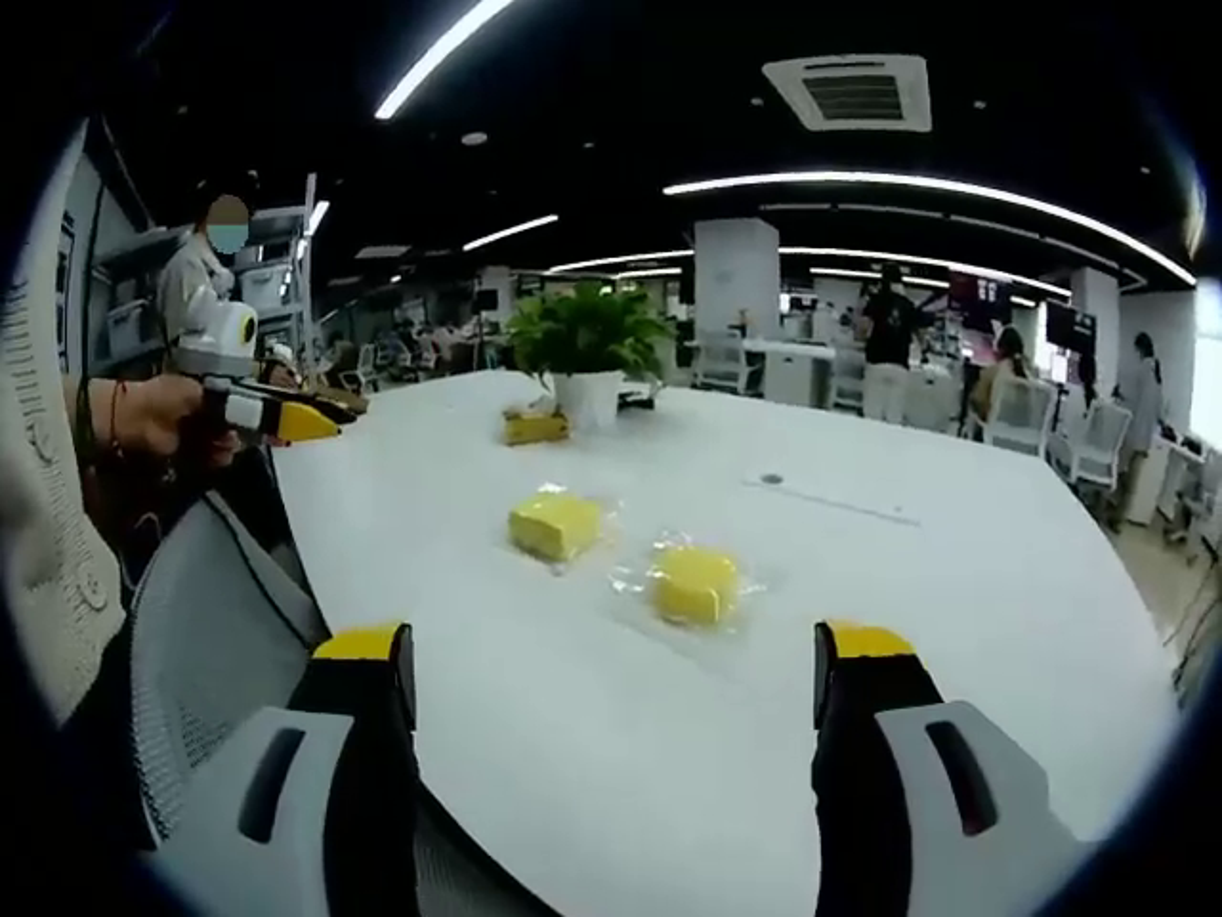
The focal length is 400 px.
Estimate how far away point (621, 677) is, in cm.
27.1
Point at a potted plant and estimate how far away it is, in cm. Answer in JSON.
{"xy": [592, 335], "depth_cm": 79.0}
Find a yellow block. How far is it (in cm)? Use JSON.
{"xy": [697, 577], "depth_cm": 33.1}
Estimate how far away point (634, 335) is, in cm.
83.6
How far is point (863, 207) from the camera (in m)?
3.770
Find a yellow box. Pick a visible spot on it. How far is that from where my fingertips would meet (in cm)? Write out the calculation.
Where the fingertips would meet: at (647, 617), depth ≈ 12.8 cm
Yellow box: at (554, 526), depth ≈ 41.6 cm
Ahead = object depth − fingertip depth = 41.6 − 12.8 = 28.8 cm
Right of the fingertips ≈ -7.3 cm
Down from the fingertips ≈ 2.2 cm
Distance = √(ahead² + right² + down²) = √(28.8² + (-7.3)² + 2.2²) = 29.8 cm
